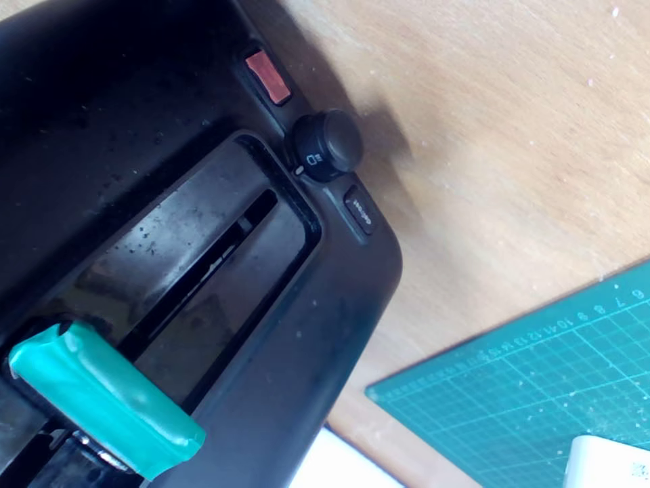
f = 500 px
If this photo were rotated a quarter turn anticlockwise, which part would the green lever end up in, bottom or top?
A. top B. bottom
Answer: B
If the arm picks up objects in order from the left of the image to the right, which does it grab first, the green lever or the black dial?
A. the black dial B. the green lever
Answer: B
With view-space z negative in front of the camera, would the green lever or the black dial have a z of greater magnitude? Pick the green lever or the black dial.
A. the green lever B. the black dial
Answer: B
